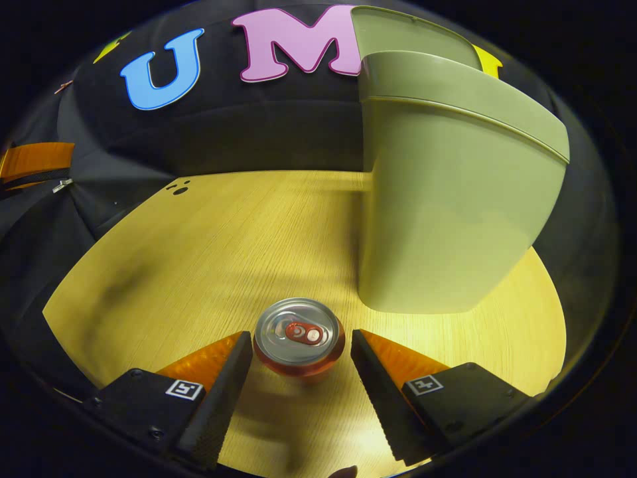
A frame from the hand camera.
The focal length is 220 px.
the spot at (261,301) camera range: 25.5cm.
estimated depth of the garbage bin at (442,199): 12.5cm.
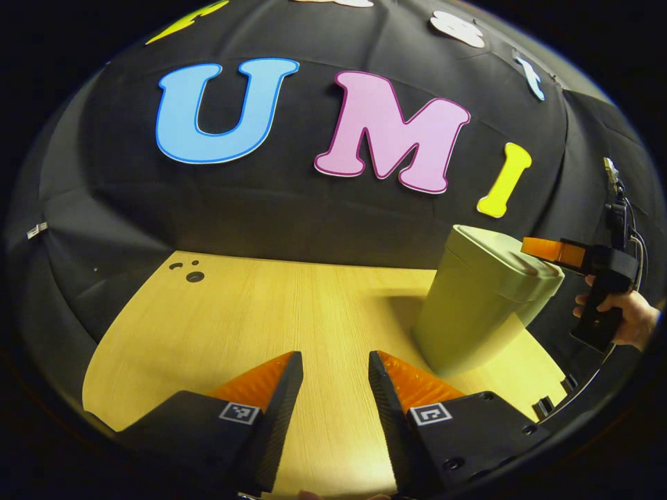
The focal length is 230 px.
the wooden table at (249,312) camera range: 44.6cm.
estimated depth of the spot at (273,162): 44.6cm.
